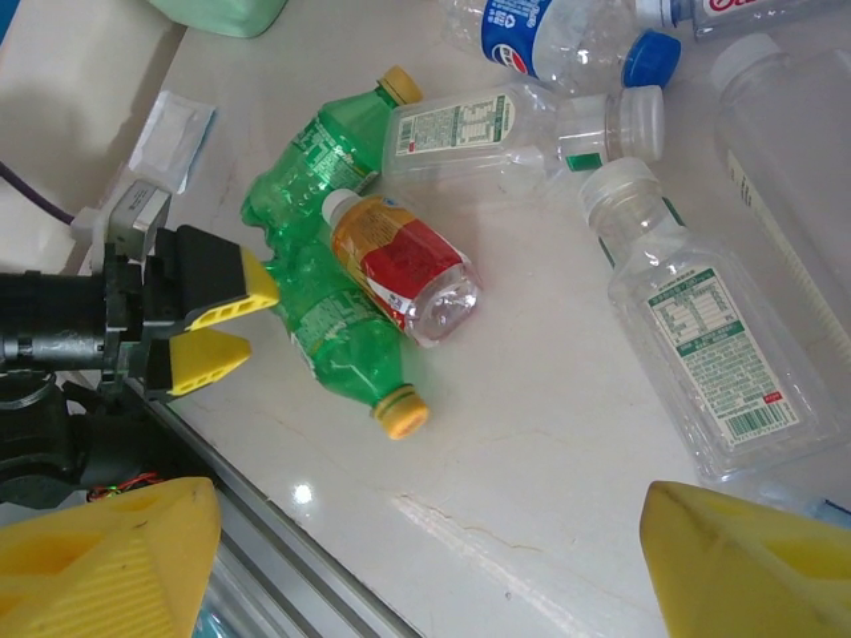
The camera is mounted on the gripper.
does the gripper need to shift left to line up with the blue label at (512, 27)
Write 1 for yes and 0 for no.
0

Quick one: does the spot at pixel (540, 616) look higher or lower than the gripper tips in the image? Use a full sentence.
The spot at pixel (540, 616) is lower in the image.

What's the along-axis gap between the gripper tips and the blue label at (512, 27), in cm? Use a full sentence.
The fingertips would come level with the blue label at (512, 27) after a forward move of 29 centimetres.

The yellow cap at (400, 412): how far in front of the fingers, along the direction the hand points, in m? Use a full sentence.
Along where the gripper points, the separation between its tips and the yellow cap at (400, 412) is 0.19 metres.

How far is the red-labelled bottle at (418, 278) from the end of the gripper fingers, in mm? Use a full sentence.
The separation between the fingertips and the red-labelled bottle at (418, 278) measures 208 millimetres.

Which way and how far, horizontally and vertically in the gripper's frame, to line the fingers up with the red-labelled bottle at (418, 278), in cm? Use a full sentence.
The in-plane displacement from the gripper axis to the red-labelled bottle at (418, 278) amounts to 1 centimetre left and 4 centimetres down.

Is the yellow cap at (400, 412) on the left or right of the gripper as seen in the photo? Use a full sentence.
To reach the yellow cap at (400, 412), the hand has to go left.

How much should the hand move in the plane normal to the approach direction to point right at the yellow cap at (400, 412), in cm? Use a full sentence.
The alignment correction needed for the yellow cap at (400, 412) in the tool frame is 2 centimetres left and 12 centimetres down.

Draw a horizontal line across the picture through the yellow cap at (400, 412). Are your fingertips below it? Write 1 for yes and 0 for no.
1.

